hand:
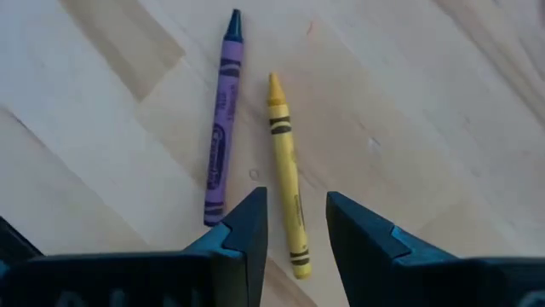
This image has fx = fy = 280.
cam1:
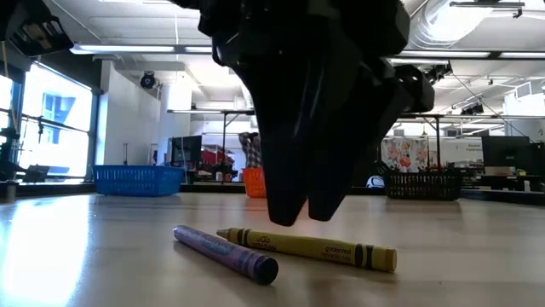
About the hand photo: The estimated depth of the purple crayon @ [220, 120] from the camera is 11.6 cm.
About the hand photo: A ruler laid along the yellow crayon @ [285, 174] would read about 9.4 cm.
